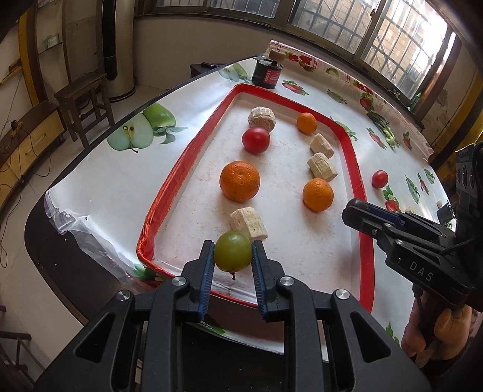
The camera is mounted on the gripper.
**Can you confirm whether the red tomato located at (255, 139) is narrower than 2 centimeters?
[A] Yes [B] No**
B

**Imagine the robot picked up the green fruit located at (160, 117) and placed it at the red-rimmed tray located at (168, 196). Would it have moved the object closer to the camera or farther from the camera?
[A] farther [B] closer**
B

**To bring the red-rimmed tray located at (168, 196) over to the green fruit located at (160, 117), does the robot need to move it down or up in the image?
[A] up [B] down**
A

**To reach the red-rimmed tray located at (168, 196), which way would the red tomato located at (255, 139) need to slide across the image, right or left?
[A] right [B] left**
B

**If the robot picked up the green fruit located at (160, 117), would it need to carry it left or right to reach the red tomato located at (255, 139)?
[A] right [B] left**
A

